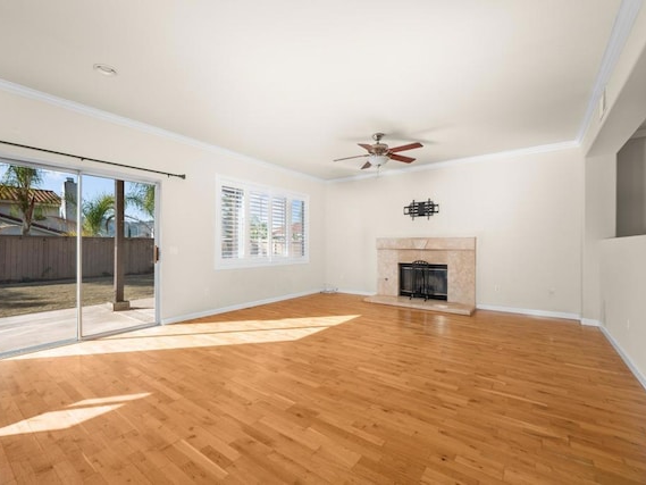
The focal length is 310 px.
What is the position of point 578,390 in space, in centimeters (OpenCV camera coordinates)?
(216, 125, 271)

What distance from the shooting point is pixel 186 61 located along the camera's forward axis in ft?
9.53

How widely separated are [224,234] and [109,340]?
2.42 m

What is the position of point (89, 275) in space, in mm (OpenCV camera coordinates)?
(-3860, 541, 4940)

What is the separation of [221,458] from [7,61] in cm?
396

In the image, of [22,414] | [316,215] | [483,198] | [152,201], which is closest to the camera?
[22,414]

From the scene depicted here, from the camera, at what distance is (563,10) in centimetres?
234

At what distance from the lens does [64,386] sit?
261cm

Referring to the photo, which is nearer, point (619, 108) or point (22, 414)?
point (22, 414)

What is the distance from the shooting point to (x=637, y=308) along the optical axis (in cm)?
317

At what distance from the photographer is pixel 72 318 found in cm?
464

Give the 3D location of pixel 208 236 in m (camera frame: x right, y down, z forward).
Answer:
(-2.01, -0.10, 5.30)

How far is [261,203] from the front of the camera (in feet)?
21.0

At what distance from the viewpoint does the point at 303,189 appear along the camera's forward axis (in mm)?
7521

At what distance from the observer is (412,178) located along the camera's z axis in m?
6.87

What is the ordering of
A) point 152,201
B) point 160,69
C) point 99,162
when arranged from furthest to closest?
1. point 152,201
2. point 99,162
3. point 160,69

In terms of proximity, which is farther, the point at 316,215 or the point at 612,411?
the point at 316,215

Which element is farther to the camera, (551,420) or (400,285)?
(400,285)

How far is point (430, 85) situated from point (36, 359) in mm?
5179

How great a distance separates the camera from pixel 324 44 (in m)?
2.69

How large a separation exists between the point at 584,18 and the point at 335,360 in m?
3.59

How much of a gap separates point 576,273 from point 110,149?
7359 mm

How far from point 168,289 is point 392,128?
4172 millimetres
